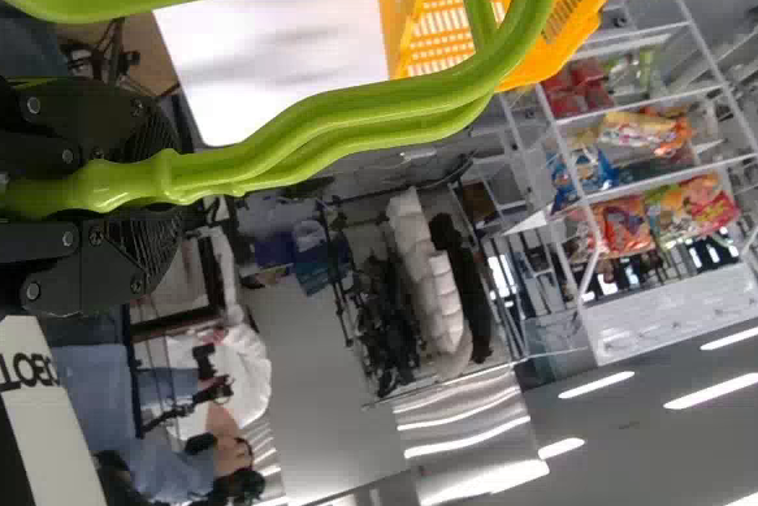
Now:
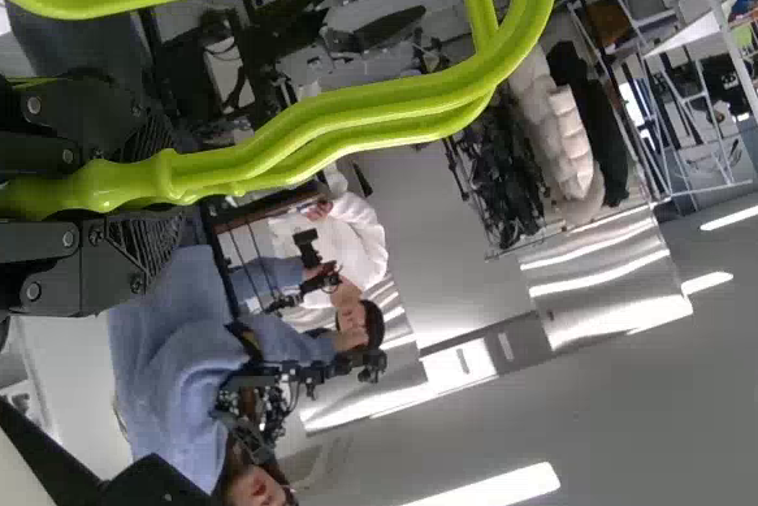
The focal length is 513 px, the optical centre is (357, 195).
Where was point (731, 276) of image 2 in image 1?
[583, 442]
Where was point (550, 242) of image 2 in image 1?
[423, 394]
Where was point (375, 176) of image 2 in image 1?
[264, 320]
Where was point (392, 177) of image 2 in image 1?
[280, 322]
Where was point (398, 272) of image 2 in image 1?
[274, 421]
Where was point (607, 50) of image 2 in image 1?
[478, 225]
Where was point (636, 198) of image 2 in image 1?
[498, 357]
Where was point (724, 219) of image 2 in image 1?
[578, 389]
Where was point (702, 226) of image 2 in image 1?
[560, 395]
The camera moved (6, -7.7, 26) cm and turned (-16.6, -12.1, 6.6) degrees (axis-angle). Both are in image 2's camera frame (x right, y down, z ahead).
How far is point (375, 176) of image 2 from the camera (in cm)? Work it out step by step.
Match in image 1: (264, 320)
Lens distortion: small
With the camera's turn undone = (264, 320) rotated by (16.6, 12.1, -6.6) degrees = (381, 171)
Shift in x = 381 - 375 = 6 px, too small to triangulate
Estimated depth ≈ 516.4 cm
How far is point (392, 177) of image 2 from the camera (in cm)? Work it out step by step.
Match in image 1: (280, 322)
Lens distortion: small
With the camera's turn undone = (280, 322) rotated by (16.6, 12.1, -6.6) degrees = (396, 172)
Shift in y = 172 - 177 = -5 px, too small to triangulate
Estimated depth ≈ 514.5 cm
